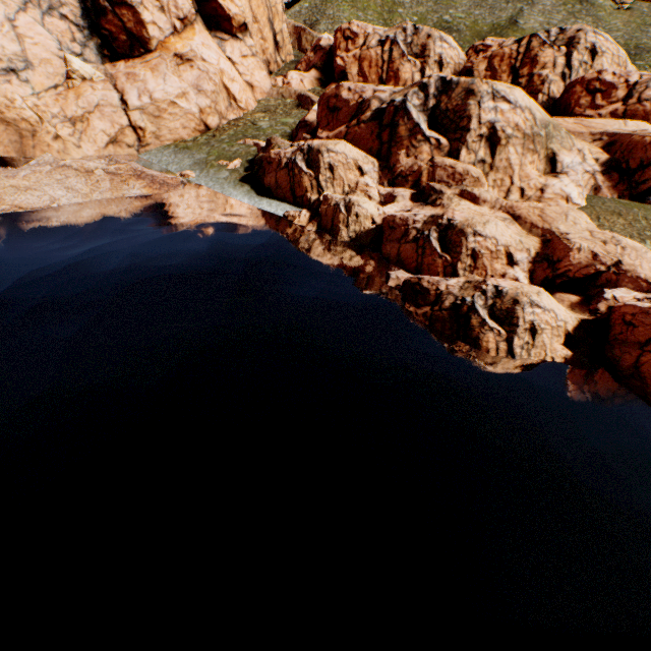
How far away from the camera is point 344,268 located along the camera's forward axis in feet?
58.6

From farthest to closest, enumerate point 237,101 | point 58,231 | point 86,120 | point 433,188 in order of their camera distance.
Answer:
point 237,101 > point 86,120 > point 433,188 > point 58,231

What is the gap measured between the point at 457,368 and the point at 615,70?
37691 millimetres

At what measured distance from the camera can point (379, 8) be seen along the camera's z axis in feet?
204

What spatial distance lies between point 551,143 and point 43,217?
1289 inches

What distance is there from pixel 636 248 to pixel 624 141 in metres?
14.1

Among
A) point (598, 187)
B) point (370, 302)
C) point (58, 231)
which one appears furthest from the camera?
point (598, 187)

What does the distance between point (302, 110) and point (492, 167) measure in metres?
26.2

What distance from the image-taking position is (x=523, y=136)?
21.5 metres

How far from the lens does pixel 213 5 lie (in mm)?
37938

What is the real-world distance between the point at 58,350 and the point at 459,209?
66.2 feet

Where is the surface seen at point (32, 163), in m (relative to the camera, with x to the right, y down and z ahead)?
(-17.95, -9.92, 19.91)

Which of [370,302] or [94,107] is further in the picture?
[94,107]

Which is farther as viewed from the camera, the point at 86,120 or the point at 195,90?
the point at 195,90

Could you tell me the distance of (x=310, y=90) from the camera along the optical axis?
44281 millimetres

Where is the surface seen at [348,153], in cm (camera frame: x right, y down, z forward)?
(161, -1209, 2283)

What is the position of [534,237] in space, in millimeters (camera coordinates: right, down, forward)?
(11058, -4654, 17219)

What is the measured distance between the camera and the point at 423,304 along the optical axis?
1490 cm

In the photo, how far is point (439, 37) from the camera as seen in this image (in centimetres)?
4084

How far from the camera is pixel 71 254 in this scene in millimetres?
15383

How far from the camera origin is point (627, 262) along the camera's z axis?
14922 mm

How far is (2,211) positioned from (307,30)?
56257mm

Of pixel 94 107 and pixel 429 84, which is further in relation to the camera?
pixel 94 107
